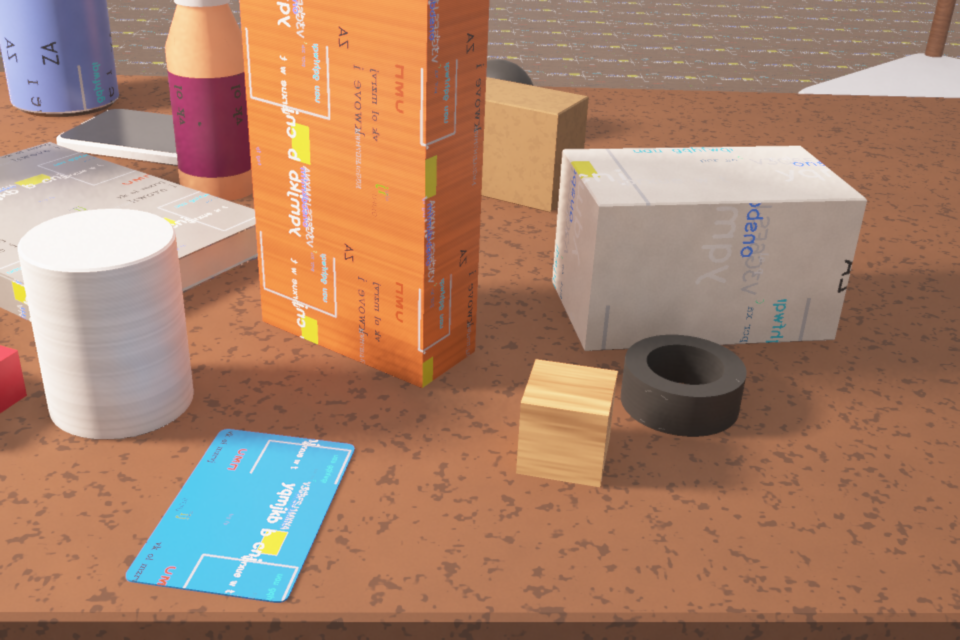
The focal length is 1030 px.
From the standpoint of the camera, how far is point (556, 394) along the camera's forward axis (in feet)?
1.24

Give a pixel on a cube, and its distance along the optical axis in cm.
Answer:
[566,422], 37.2 cm

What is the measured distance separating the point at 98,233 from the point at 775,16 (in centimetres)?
414.5

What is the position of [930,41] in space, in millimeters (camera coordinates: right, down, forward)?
(750, -463, 1721)

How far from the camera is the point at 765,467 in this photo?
1.303 ft

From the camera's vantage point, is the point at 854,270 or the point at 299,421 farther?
the point at 854,270

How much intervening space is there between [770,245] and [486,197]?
216 mm

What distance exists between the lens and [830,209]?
0.45m

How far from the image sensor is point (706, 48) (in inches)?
142.80

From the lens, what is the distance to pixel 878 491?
0.39 meters

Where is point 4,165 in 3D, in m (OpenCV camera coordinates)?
(-0.272, -0.089, 0.593)

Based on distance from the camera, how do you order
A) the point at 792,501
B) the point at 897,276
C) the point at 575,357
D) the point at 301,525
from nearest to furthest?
the point at 301,525, the point at 792,501, the point at 575,357, the point at 897,276

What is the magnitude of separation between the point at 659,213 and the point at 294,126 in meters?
0.16

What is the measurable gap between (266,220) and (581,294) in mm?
144

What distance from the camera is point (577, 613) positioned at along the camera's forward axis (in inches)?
12.83

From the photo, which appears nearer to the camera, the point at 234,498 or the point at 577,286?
the point at 234,498

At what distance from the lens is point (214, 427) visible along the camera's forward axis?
407 mm

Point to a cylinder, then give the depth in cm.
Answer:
(108,321), 37.3 cm

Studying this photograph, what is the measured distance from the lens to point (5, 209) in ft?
1.76
